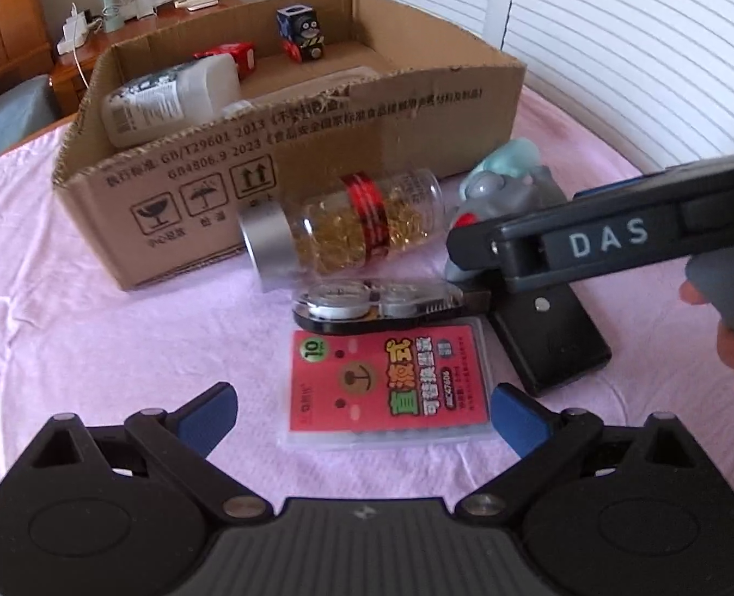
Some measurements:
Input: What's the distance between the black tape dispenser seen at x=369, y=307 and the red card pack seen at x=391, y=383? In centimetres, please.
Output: 3.2 cm
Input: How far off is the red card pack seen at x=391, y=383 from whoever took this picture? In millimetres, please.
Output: 157 mm
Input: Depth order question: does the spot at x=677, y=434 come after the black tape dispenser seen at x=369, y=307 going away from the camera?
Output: no
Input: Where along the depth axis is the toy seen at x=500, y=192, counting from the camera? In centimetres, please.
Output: 16.1 cm
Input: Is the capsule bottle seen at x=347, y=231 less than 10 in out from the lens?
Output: yes
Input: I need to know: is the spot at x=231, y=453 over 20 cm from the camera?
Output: no
